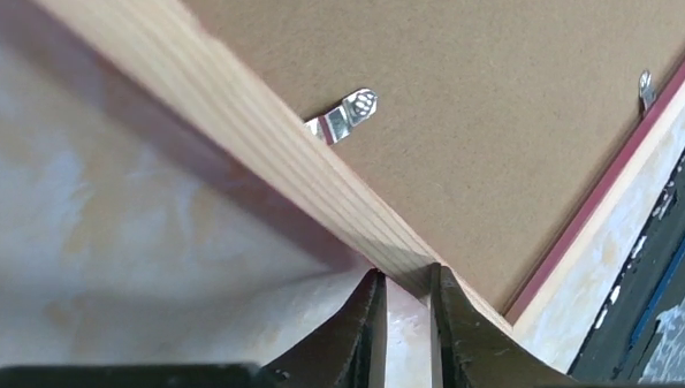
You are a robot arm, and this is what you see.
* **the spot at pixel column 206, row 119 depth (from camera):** 11.0 cm
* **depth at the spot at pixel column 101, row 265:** 11.3 cm
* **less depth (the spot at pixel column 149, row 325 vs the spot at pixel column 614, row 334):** the spot at pixel column 149, row 325
